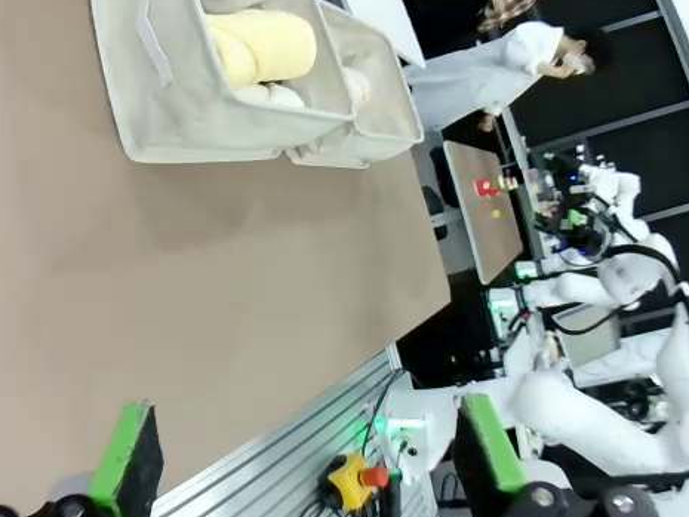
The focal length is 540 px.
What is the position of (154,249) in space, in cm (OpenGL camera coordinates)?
(-18.4, 0.9, -50.2)

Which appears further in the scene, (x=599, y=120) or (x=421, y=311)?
(x=599, y=120)

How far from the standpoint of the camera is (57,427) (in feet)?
1.185

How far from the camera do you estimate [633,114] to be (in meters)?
3.906

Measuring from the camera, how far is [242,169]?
659mm

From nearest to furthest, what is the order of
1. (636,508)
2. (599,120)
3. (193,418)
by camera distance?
(636,508), (193,418), (599,120)

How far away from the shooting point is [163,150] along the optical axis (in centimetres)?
50.9

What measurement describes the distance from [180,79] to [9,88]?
0.512ft

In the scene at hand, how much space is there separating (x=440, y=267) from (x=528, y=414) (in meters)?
0.426

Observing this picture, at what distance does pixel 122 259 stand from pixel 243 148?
0.207 meters

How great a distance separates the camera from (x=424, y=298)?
1105 millimetres

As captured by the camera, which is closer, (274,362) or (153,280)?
(153,280)

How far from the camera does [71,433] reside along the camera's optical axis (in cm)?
37.2

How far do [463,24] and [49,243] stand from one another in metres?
4.103

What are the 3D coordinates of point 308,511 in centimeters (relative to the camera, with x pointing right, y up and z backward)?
(-5.3, -42.2, -82.7)

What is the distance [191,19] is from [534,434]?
2.251 m

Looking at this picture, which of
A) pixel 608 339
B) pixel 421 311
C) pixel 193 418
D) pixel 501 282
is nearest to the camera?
pixel 193 418

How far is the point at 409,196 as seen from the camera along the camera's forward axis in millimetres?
1189

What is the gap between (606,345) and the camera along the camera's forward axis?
111.25 inches

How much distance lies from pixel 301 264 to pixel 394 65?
17.72 inches

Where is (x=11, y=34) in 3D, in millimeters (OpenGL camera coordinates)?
(-299, 207, -392)

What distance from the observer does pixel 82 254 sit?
0.424m

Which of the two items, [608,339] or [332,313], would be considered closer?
[332,313]
